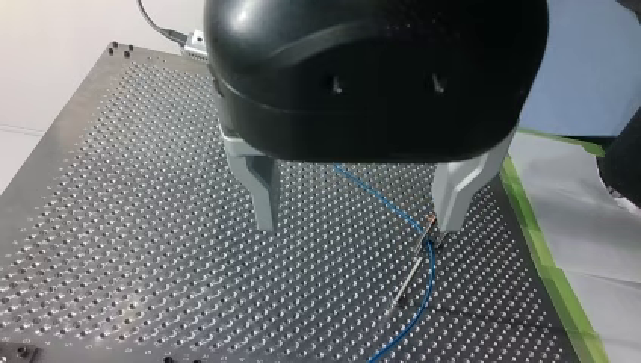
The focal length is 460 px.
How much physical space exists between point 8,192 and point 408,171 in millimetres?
628

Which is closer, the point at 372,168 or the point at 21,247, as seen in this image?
the point at 21,247

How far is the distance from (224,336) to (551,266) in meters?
0.538

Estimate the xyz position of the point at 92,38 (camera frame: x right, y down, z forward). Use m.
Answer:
(-0.638, -0.431, 1.265)

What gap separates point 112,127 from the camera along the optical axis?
2.463ft

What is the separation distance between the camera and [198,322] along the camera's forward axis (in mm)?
535

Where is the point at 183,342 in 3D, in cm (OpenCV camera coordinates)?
(-15.8, 16.3, 51.3)

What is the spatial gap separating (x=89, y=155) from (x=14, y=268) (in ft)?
0.715

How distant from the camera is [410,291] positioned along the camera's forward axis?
647 mm

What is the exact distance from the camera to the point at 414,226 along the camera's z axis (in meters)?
0.750

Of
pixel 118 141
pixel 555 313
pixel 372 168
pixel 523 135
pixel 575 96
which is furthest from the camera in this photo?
pixel 575 96

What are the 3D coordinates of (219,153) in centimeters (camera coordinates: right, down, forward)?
(-17.7, -7.1, 76.7)

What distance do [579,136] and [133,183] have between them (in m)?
1.034

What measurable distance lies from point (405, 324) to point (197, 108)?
533 millimetres

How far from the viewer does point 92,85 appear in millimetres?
821

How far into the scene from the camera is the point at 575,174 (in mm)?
1009

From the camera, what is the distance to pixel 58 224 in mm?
589

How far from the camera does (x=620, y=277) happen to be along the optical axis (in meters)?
0.781

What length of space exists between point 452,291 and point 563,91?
0.802 metres

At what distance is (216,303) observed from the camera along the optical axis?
0.560 metres

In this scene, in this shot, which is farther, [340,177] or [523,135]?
[523,135]

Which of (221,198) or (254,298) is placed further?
(221,198)

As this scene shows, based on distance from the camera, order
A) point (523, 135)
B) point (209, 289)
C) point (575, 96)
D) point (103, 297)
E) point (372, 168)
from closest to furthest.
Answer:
point (103, 297) < point (209, 289) < point (372, 168) < point (523, 135) < point (575, 96)
